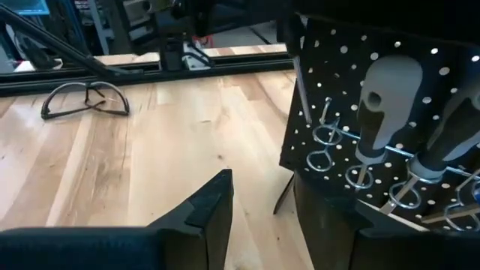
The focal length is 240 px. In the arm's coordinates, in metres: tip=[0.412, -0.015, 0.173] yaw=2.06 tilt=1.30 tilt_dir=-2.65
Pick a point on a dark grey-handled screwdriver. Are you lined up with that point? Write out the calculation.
Dark grey-handled screwdriver: at (455, 137)
Where the gripper would land if lowered straight down: below the picture
Offset right in the picture ~ 0.131 m
Offset up in the picture ~ 0.049 m
Picture right, in the arm's axes = (cos(yaw), sin(yaw)) = (cos(2.06), sin(2.06)) = (-0.470, 0.883)
Picture up, in the arm's axes = (-sin(yaw), cos(yaw)) = (-0.883, -0.470)
Move = offset right * picture right + offset up * picture up = 0.131 * (-0.470, 0.883) + 0.049 * (-0.883, -0.470) = (-0.105, 0.093) m
Goal = tip + move = (0.412, -0.015) + (-0.105, 0.093) = (0.307, 0.078) m
Length of the move = sqrt((-0.105)**2 + 0.093**2) = 0.140 m
Lined up (within 0.02 m)? 0.140 >= 0.02, so no
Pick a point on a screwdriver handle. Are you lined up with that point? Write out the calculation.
Screwdriver handle: at (387, 106)
Where the gripper would land if lowered straight down: below the picture
Offset right in the picture ~ 0.086 m
Offset up in the picture ~ 0.062 m
Picture right, in the arm's axes = (cos(yaw), sin(yaw)) = (cos(2.06), sin(2.06)) = (-0.470, 0.883)
Picture up, in the arm's axes = (-sin(yaw), cos(yaw)) = (-0.883, -0.470)
Move = offset right * picture right + offset up * picture up = 0.086 * (-0.470, 0.883) + 0.062 * (-0.883, -0.470) = (-0.095, 0.047) m
Goal = tip + move = (0.412, -0.015) + (-0.095, 0.047) = (0.317, 0.032) m
Length of the move = sqrt((-0.095)**2 + 0.047**2) = 0.106 m
Lined up (within 0.02 m)? 0.106 >= 0.02, so no
